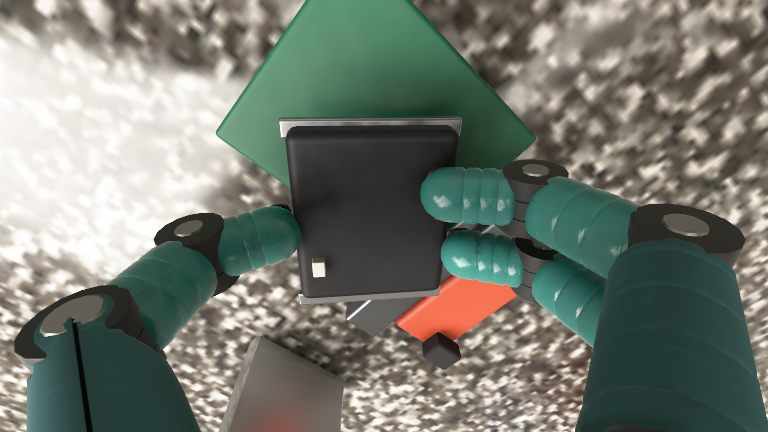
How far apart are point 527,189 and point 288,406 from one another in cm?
15.9

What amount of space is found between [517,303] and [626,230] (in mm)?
129

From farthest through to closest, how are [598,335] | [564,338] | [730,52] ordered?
[564,338], [730,52], [598,335]

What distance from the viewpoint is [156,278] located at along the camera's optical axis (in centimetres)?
8.6

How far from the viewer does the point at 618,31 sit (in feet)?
0.42

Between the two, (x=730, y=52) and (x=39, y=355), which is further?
(x=730, y=52)

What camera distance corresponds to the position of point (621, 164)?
0.15 meters

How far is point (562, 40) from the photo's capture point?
0.13 metres

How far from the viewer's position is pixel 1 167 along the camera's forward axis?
0.486 feet

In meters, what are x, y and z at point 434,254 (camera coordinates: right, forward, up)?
(0.017, 0.125, -0.013)

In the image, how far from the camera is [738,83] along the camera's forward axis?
138 mm

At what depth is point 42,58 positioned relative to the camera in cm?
12.8

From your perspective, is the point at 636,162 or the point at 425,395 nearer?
the point at 636,162

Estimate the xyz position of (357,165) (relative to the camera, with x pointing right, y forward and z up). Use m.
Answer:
(-0.008, 0.106, 0.014)

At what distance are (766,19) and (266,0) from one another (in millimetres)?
170

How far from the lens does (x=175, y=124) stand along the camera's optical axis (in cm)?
14.1

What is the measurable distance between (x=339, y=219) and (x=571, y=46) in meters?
0.10

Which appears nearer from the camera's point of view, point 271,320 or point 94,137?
point 94,137

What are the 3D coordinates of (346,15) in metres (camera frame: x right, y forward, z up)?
(-0.012, 0.120, 0.065)

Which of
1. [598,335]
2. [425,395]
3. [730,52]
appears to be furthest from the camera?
[425,395]

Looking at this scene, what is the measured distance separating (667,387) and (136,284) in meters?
0.10

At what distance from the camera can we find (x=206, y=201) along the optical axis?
15.8 cm

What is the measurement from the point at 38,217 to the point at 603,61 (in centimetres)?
23.8
